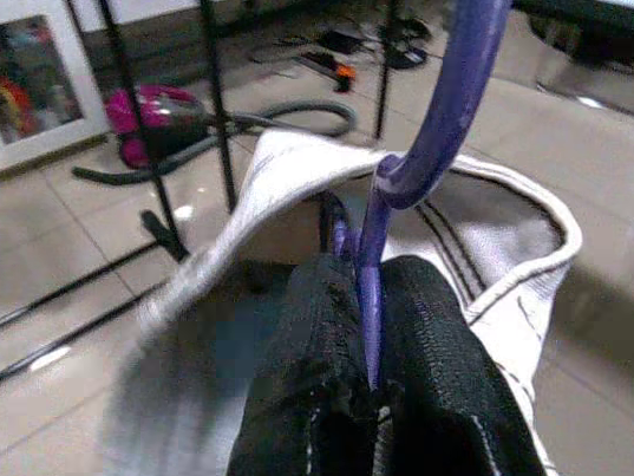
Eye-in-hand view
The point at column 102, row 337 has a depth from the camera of 0.949 meters.
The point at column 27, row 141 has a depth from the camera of 1.275 meters.
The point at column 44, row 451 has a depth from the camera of 0.805 meters.
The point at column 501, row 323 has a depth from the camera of 0.101 meters.
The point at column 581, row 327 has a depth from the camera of 0.919 meters.
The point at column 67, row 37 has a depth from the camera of 1.206 meters.
